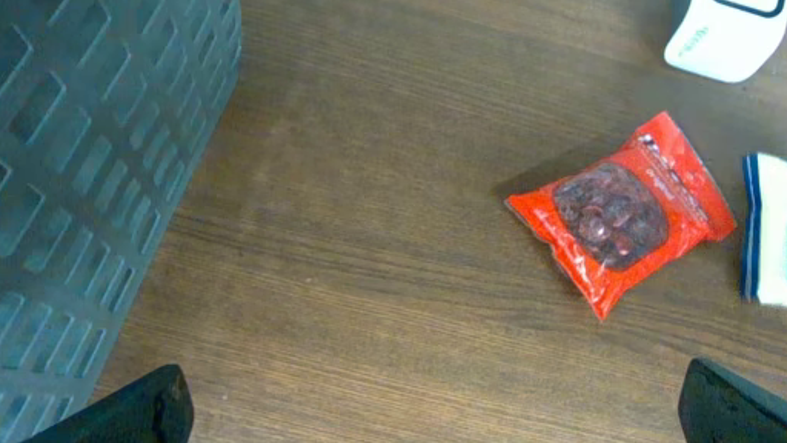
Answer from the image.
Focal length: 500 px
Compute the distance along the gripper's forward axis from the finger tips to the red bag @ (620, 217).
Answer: 27.0 cm
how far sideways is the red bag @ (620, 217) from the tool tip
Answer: Right: 13.8 cm
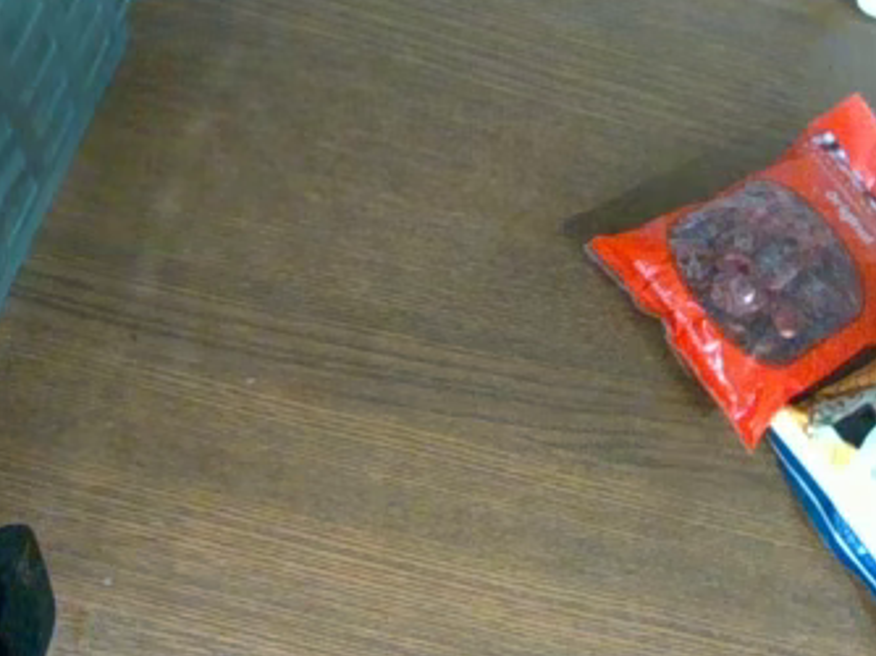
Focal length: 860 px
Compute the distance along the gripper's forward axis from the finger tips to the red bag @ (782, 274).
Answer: 27.1 cm
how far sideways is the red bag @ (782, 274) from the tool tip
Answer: Right: 13.8 cm
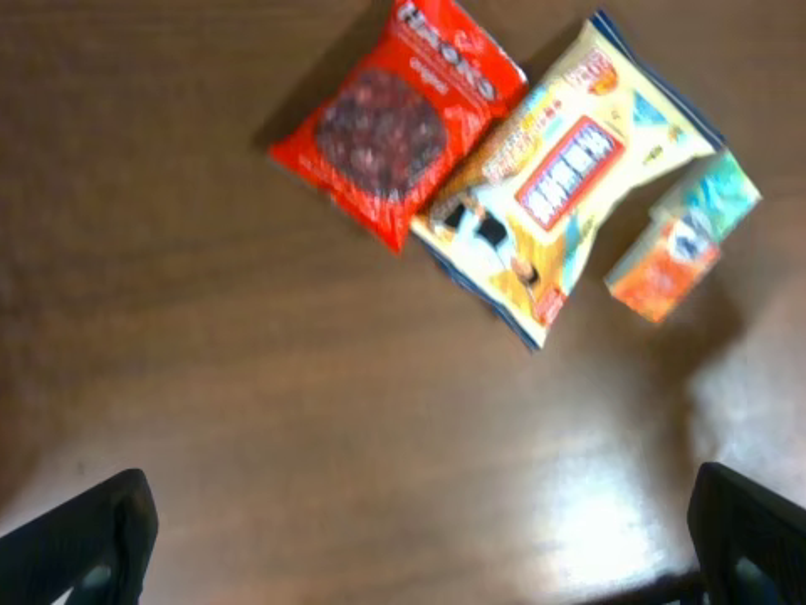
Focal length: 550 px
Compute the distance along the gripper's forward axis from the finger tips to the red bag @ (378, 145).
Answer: 31.4 cm
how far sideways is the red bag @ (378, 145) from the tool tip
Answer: Left: 3.3 cm
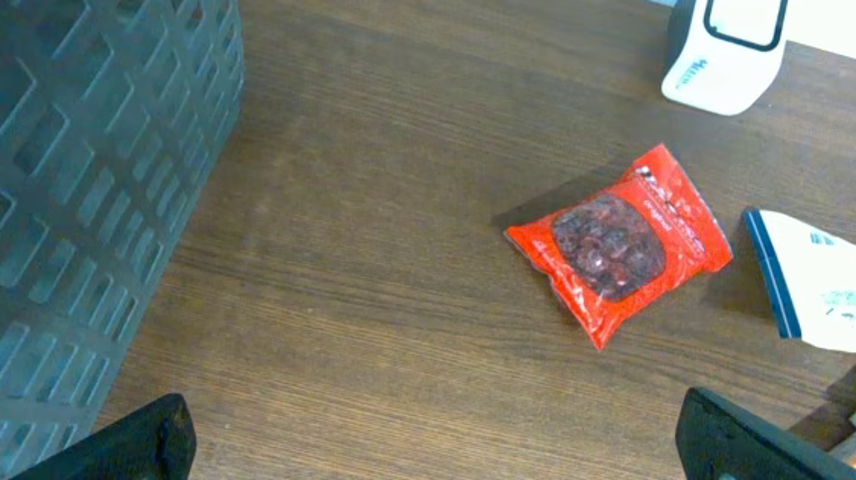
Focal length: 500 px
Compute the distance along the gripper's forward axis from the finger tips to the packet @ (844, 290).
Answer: 25.9 cm
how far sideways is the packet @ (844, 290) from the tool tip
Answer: Right: 31.8 cm
